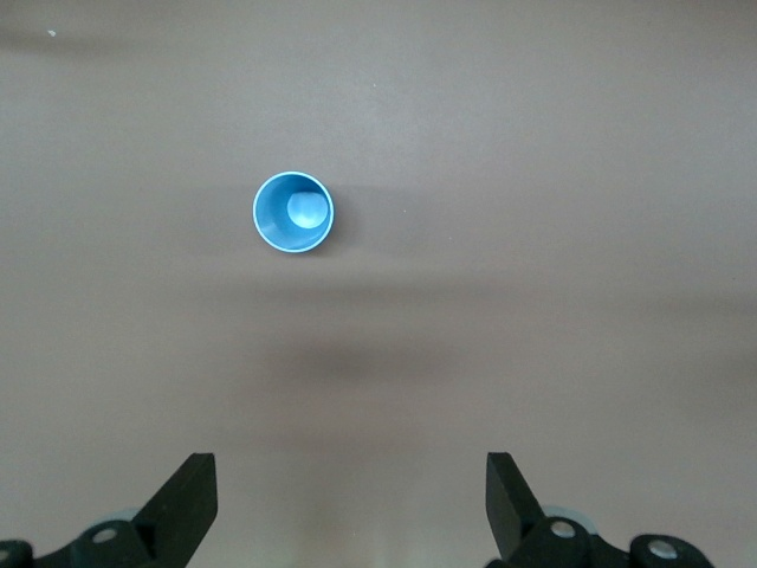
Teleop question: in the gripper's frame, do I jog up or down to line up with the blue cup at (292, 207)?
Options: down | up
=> up
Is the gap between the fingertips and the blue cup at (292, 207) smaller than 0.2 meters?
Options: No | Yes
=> No
